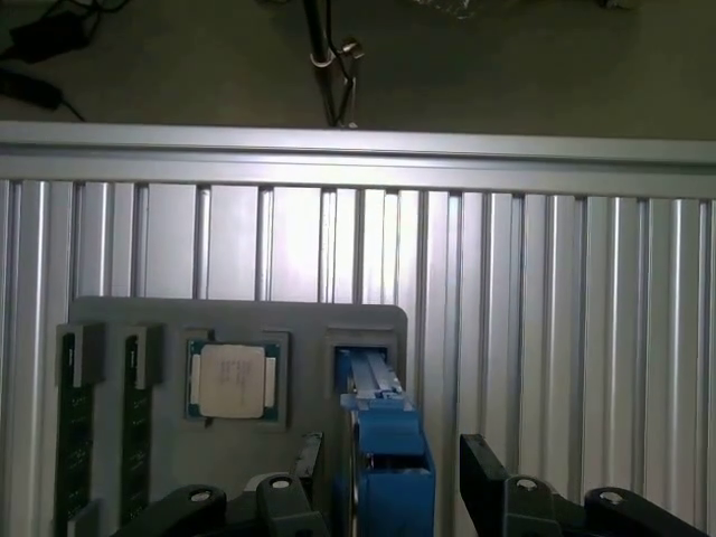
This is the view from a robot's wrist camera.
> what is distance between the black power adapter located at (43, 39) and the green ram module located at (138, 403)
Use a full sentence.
The segment joining the black power adapter located at (43, 39) and the green ram module located at (138, 403) has a length of 1.283 metres.
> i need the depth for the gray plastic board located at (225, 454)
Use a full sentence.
The distance between the camera and the gray plastic board located at (225, 454) comes out to 0.261 metres.
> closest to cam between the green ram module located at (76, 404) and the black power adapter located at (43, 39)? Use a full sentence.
Between the green ram module located at (76, 404) and the black power adapter located at (43, 39), the one more in the foreground is the green ram module.
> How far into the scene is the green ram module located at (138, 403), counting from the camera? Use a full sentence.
The green ram module located at (138, 403) has a depth from the camera of 0.247 metres.
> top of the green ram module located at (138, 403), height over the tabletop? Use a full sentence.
Measured up from the tabletop, the highest point of the green ram module located at (138, 403) is at 0.032 metres.
